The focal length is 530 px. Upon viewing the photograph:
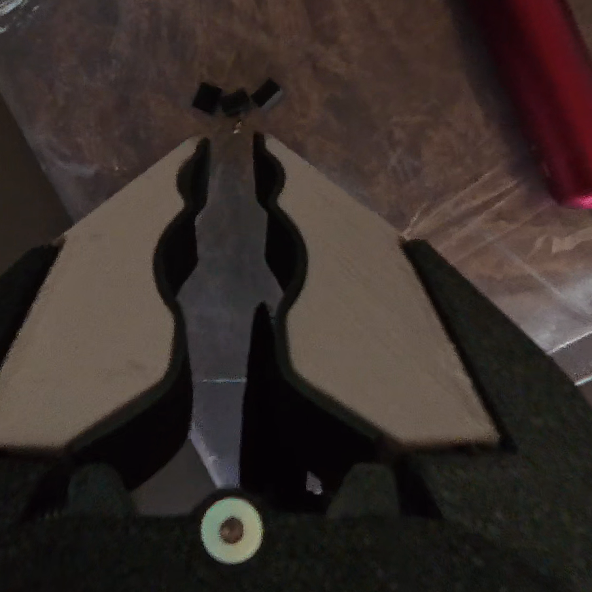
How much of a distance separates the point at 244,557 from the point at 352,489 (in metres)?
0.015

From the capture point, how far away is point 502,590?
0.184 ft

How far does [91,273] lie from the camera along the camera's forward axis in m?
0.086

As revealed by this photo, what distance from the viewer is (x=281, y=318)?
83 mm

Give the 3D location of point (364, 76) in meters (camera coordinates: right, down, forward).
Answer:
(0.019, -0.064, 0.144)

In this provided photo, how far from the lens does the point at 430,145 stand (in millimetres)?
149

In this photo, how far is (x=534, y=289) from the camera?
0.521ft

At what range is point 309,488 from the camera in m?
0.169

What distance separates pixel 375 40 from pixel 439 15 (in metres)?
0.018

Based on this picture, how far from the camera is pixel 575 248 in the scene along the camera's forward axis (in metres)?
0.156

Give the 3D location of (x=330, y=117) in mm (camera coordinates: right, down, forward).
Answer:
(10, -53, 147)

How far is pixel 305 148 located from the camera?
150mm

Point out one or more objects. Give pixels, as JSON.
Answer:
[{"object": "small clear bag", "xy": [222, 252]}, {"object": "large clear bag", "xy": [290, 7]}]

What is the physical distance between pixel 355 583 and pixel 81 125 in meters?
0.140
